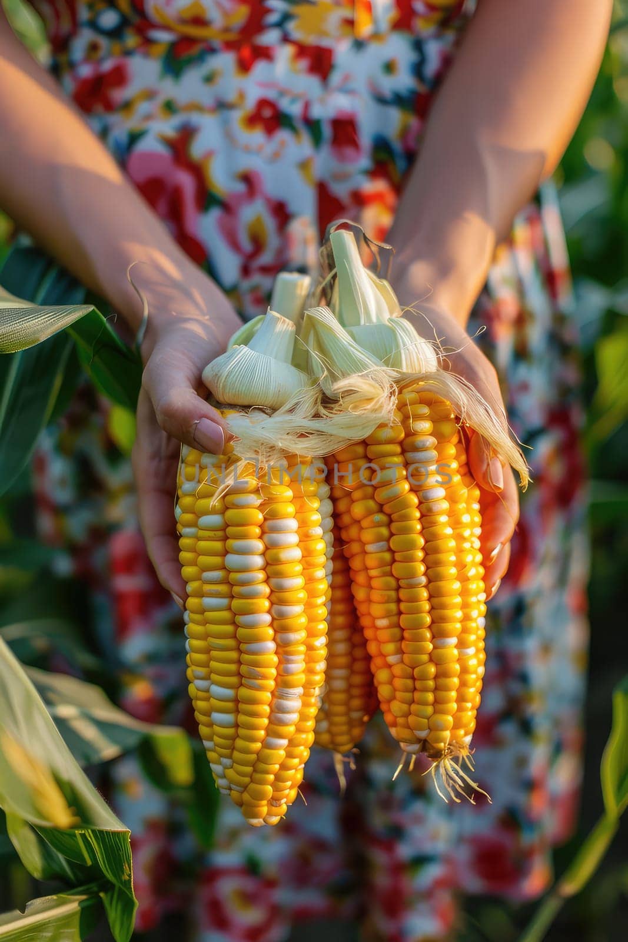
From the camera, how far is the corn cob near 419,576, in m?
0.536m from the camera.
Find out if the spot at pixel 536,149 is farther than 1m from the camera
No.
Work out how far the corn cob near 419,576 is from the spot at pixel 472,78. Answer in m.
Around 0.274m, point to point.
